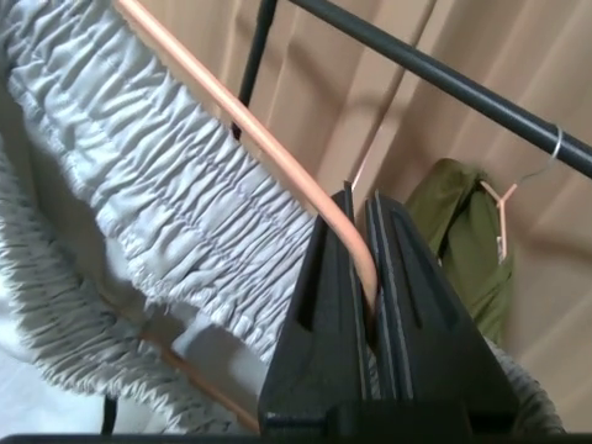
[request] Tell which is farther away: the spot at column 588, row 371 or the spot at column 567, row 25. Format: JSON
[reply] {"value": "spot at column 588, row 371"}
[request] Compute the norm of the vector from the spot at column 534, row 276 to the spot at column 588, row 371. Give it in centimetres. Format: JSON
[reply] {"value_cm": 17.5}
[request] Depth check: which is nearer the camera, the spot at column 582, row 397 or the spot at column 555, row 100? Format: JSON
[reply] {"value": "spot at column 555, row 100"}
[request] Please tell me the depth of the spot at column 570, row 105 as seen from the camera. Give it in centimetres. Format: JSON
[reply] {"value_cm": 47.5}
